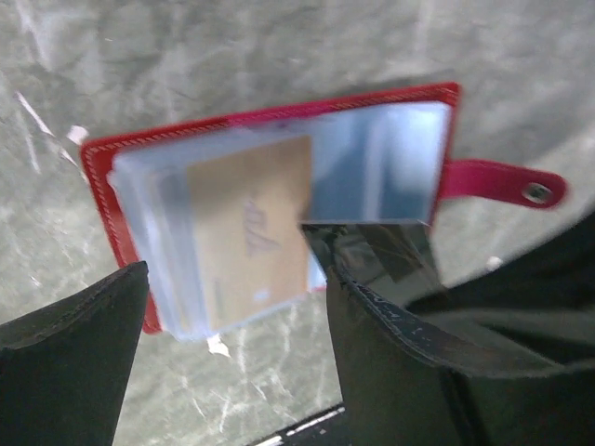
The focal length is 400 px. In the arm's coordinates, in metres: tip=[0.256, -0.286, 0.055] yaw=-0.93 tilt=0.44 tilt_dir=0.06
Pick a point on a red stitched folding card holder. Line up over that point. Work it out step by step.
Red stitched folding card holder: pixel (208, 186)
Spot straight below the gripper: (225, 241)
Error right in the image ≈ -0.006 m
Error up in the image ≈ 0.026 m
Image right, in the arm's axes = (cos(yaw), sin(yaw)) = (cos(-0.93), sin(-0.93)) = (0.598, -0.802)
Image up, in the arm's axes = (-sin(yaw), cos(yaw)) = (0.802, 0.598)
Move = error right × image right + error up × image up = -0.006 × (0.598, -0.802) + 0.026 × (0.802, 0.598) = (0.017, 0.020) m
Goal = tip + move = (0.256, -0.286) + (0.017, 0.020) = (0.273, -0.266) m
Length of the move = √(0.017² + 0.020²) = 0.026 m
Lined up before the move (within 0.02 m)? 0.026 ≥ 0.02, so no
